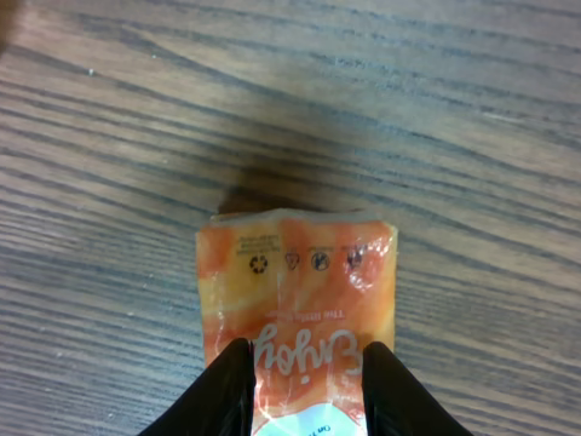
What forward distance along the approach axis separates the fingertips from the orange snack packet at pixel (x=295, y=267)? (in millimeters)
Something like 13 millimeters.

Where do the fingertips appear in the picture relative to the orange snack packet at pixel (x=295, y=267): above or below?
The fingertips appear below the orange snack packet at pixel (x=295, y=267) in the picture.

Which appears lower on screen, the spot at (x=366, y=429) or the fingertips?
In the picture, the spot at (x=366, y=429) appears lower than the fingertips.

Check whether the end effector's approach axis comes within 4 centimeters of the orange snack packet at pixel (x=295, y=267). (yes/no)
Yes.

